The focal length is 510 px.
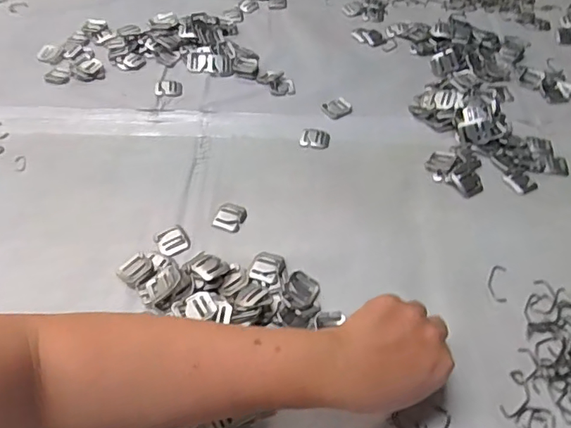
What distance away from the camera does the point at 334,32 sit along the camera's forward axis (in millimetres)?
812

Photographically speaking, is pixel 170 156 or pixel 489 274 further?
pixel 170 156

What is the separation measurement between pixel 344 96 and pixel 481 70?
0.213 meters

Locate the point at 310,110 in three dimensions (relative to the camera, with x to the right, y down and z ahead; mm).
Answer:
(33, -136, 669)

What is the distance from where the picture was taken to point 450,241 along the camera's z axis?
52.8cm

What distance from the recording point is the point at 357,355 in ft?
1.140

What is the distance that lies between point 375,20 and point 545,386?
61.8cm

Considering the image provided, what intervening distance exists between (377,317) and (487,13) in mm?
690

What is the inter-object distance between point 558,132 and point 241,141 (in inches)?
15.99

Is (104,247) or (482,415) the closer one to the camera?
(482,415)

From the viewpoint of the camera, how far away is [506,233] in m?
0.537

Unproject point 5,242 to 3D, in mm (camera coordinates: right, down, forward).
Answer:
(-285, 29, 520)

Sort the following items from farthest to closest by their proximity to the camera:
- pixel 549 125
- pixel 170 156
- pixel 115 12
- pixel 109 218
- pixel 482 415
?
pixel 115 12, pixel 549 125, pixel 170 156, pixel 109 218, pixel 482 415

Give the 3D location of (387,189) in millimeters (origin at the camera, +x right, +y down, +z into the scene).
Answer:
(116, -28, 579)

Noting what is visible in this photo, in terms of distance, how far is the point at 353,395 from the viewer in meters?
0.342

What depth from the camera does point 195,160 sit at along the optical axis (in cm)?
60.1

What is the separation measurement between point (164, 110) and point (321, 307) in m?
0.349

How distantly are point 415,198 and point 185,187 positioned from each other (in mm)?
258

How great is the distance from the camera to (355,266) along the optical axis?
0.503m

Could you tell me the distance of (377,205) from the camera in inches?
22.01

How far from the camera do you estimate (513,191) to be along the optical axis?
582 mm

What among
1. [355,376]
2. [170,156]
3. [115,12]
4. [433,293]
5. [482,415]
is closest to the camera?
[355,376]

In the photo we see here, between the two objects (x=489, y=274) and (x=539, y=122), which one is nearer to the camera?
(x=489, y=274)
